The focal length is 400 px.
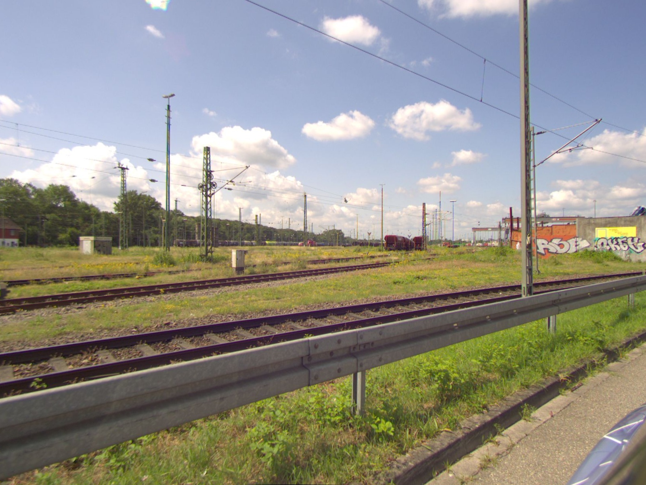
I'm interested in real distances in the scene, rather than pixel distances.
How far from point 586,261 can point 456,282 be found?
2185 centimetres

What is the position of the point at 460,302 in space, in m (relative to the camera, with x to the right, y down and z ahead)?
(4.11, 1.72, 12.37)

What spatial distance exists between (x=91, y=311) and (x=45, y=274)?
1358 cm

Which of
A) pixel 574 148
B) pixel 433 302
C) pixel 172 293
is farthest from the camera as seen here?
pixel 574 148

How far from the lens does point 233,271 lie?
22539mm

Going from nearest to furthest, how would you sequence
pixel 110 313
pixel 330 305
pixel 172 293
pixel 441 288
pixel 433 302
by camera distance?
pixel 110 313, pixel 330 305, pixel 433 302, pixel 172 293, pixel 441 288

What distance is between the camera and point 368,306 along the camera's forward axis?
34.7ft

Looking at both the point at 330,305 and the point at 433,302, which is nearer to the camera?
the point at 330,305

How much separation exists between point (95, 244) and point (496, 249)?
47500 mm

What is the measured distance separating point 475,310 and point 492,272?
39.6 feet

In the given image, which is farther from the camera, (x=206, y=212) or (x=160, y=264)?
(x=206, y=212)

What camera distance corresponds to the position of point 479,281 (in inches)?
667

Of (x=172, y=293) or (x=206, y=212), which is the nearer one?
(x=172, y=293)

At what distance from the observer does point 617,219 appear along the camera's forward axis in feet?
124

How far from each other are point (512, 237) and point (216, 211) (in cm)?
3385

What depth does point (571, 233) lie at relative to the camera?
40.8 meters

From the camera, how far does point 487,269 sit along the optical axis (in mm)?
22781

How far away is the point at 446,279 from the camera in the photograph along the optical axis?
17.5 m

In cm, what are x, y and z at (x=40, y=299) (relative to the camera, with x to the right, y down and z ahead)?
(-852, 166, 1151)

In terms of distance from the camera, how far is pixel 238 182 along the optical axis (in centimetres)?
2950

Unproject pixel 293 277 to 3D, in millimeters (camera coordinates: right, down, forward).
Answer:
(-1508, 1702, 20404)

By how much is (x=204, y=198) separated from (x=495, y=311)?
25.0m

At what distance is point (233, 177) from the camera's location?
2972 centimetres
